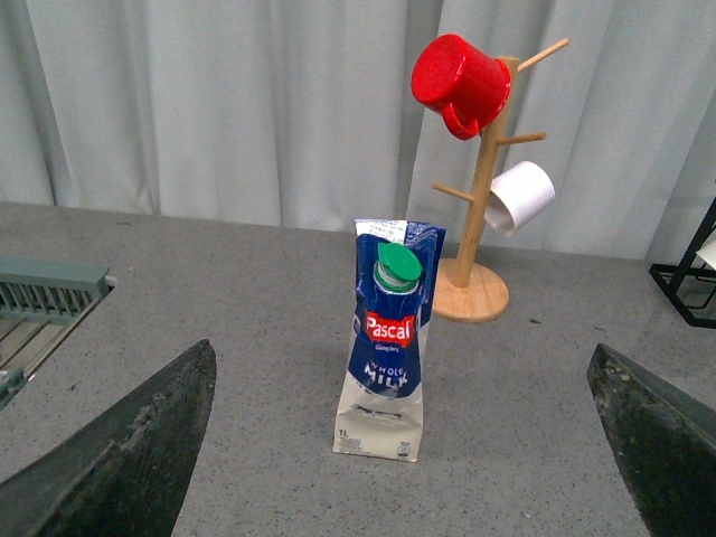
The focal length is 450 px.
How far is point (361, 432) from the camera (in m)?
0.373
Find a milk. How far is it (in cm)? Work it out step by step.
Position in the image: (386, 379)
Endpoints: (351, 335), (426, 343)
Apparent span = √((426 − 351)² + (343 − 335)²) = 75 px
Real span ≈ 5.3 cm
Depth = focal length × real span / apparent span = 450 × 5.3 / 75 = 31.8 cm
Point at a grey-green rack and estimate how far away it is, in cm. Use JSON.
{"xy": [44, 291], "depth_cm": 60.2}
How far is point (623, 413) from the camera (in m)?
0.088
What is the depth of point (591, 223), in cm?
68.6
